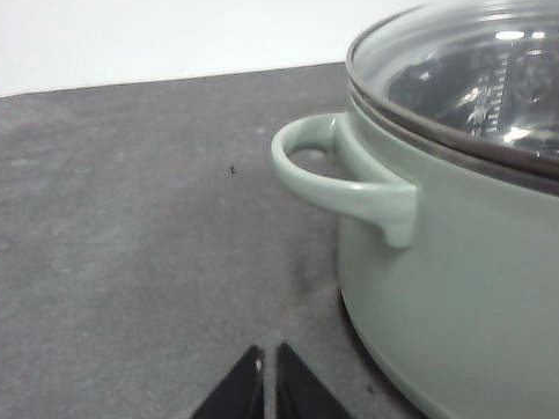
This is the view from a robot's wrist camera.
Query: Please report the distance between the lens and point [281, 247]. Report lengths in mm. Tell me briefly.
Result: Depth: 369 mm.
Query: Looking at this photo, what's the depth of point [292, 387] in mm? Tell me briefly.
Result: It's about 102 mm away.
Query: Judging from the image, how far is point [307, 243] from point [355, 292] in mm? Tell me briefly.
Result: It's about 129 mm.
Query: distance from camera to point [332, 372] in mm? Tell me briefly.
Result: I'd say 270 mm.
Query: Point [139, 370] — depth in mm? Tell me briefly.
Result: It's 282 mm away.
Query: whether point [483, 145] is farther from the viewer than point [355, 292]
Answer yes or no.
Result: no
